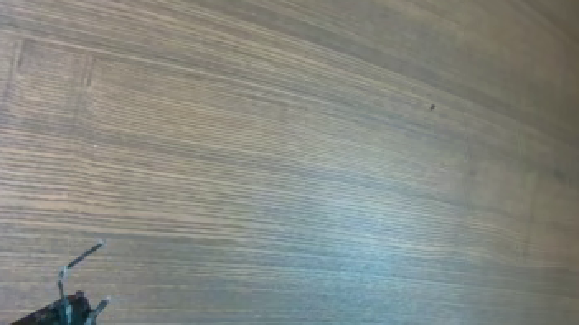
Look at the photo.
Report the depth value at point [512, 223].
Depth: 20.7 in.

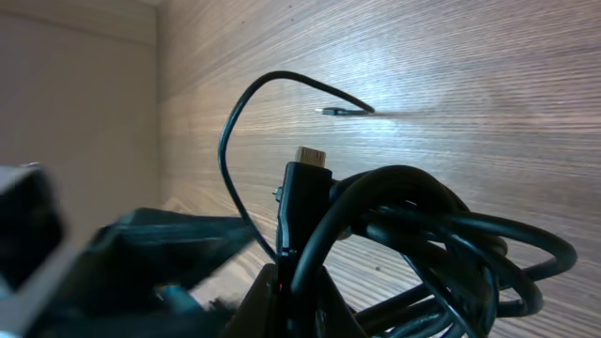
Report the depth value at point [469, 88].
Depth: 9.9 in.

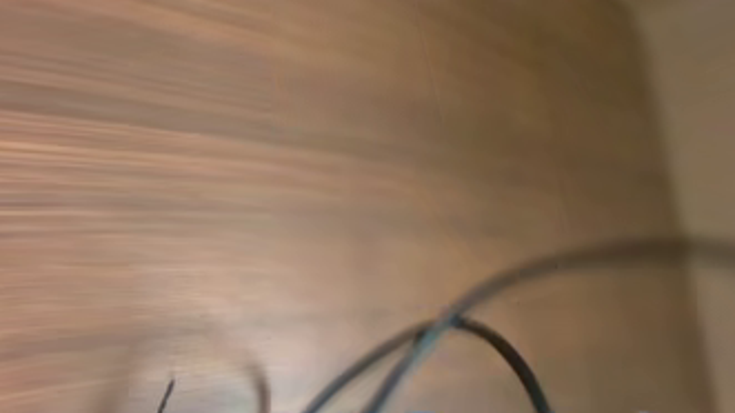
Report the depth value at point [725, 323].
Depth: 32.6 in.

